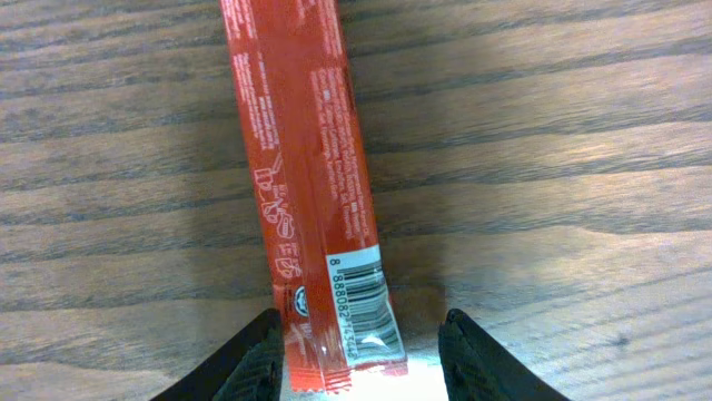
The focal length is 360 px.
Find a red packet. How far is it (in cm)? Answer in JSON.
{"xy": [285, 37], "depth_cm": 8.1}
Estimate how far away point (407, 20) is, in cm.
9.5
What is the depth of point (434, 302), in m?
0.10
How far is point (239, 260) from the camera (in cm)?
10.0
